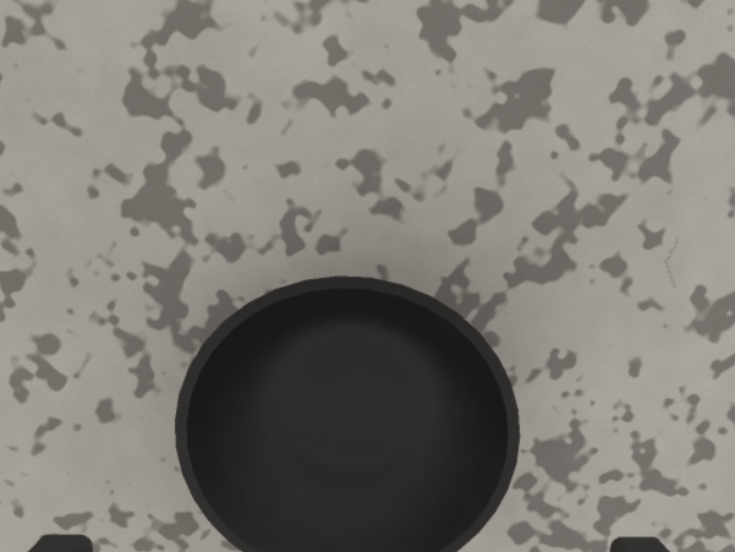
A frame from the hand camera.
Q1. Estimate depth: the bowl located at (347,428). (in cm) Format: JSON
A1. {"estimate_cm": 18}

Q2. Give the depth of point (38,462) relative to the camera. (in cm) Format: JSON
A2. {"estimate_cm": 18}

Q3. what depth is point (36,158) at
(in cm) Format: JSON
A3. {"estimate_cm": 16}

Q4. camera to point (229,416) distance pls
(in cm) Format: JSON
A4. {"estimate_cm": 17}

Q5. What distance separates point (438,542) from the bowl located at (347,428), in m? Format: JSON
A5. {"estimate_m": 0.04}

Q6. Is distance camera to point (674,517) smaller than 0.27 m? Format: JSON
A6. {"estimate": true}

